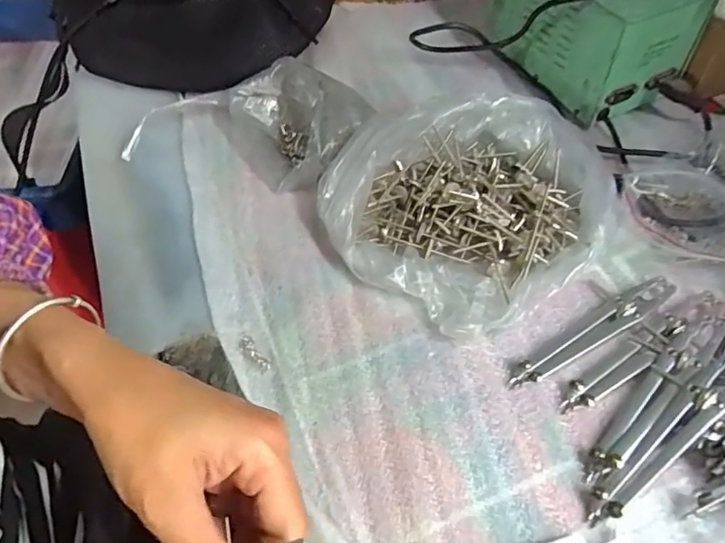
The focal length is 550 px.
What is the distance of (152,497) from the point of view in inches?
8.02

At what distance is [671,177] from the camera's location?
15.25 inches

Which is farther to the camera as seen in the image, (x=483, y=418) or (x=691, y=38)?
(x=691, y=38)

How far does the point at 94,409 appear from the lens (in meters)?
0.216

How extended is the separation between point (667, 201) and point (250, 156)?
1.056ft

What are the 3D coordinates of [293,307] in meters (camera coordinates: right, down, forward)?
(-0.046, 0.024, 0.361)

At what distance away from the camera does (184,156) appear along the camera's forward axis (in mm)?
454

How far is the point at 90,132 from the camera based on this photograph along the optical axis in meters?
0.469

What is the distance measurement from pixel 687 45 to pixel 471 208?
9.07 inches

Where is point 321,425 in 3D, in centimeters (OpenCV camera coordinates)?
(-2.4, 8.9, 31.4)

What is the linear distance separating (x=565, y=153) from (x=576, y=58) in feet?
0.322

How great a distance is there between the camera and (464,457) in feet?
0.973

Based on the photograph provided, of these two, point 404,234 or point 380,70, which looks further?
point 380,70

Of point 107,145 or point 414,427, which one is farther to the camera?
point 107,145

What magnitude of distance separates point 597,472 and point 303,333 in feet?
0.608

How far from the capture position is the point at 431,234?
1.228 feet

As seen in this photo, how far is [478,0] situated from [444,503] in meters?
0.514

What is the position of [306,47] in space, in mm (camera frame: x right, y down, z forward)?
(-52, -208, 508)

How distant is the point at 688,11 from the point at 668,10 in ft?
0.073

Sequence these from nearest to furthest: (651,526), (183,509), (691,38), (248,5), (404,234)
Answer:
1. (183,509)
2. (651,526)
3. (404,234)
4. (691,38)
5. (248,5)

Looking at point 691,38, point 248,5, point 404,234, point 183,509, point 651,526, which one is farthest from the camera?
point 248,5

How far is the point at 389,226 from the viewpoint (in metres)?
0.384

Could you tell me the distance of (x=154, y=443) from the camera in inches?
8.26
